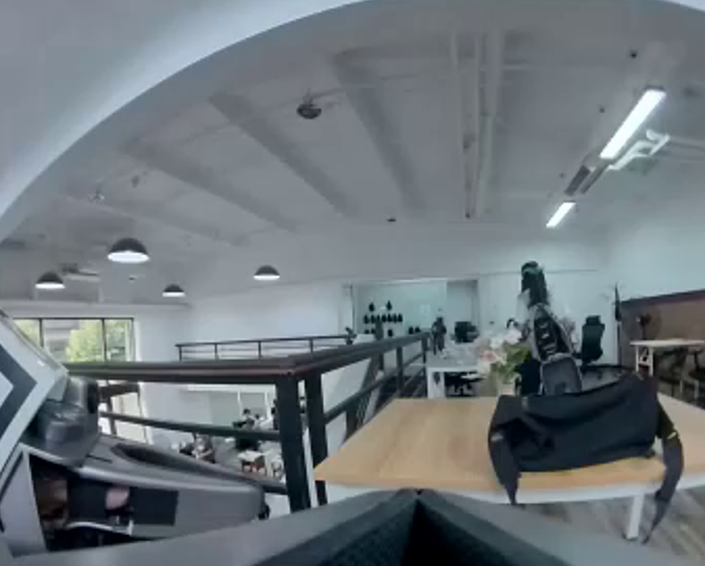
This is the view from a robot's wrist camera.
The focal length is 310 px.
Between the surface at <284, 90> and the bag at <580, 425>, the lens is nearest to the bag at <580, 425>.
The depth of the surface at <157, 218> is 5.06 meters.
The distance of the surface at <391, 458> from the bag at <580, 425> is about 0.47 meters.
The picture puts the surface at <643, 516> at a depth of 0.91 meters.
The distance between the lens and the surface at <391, 458> is 0.71 meters.
